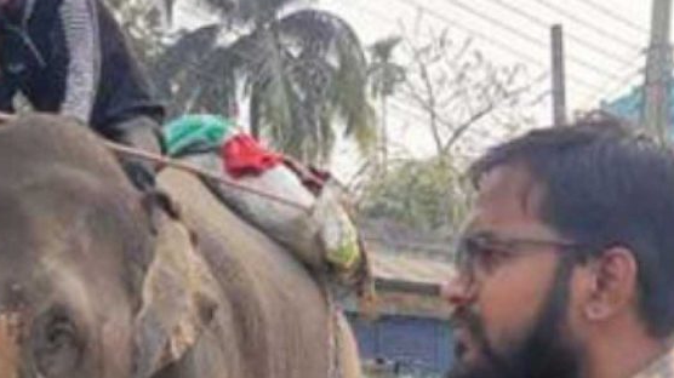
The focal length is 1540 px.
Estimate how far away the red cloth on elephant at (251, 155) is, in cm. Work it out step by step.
Endpoints: (220, 156), (282, 157)
Actual size ~ 21.4 cm
Size in pixels = sqrt((282 - 220)**2 + (157 - 156)**2) = 62 px
Depth = focal length * actual size / size in pixels = 1540 * 21.4 / 62 = 531.5 cm
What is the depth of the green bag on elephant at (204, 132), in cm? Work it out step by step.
Endpoints: (163, 139), (238, 129)
Actual size ~ 27.0 cm
Size in pixels = sqrt((238 - 163)**2 + (139 - 129)**2) = 76 px
Depth = focal length * actual size / size in pixels = 1540 * 27.0 / 76 = 547.1 cm
